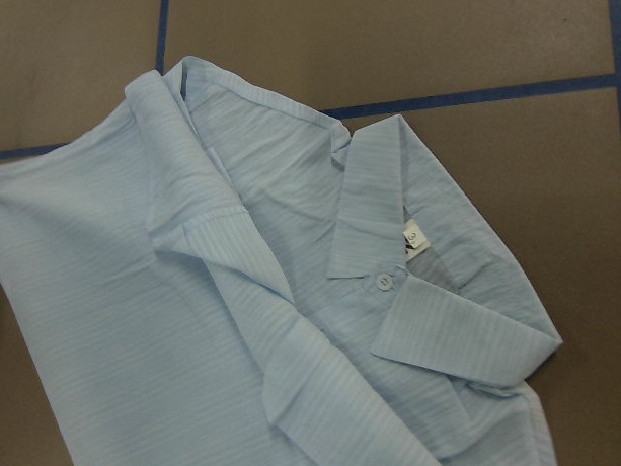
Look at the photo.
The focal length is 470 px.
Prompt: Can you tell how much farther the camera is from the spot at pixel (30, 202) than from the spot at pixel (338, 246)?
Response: The spot at pixel (30, 202) is farther by 9.5 cm.

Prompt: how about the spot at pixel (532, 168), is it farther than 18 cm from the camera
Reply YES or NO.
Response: YES

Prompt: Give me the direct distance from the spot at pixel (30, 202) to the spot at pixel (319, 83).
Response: Best guess: 29.7 cm.

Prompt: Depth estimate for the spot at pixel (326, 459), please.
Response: About 30.1 cm.

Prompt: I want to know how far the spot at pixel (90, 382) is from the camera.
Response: The spot at pixel (90, 382) sits about 39.5 cm away.

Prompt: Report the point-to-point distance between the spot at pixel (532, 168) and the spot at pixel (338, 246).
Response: Straight line: 14.9 cm.

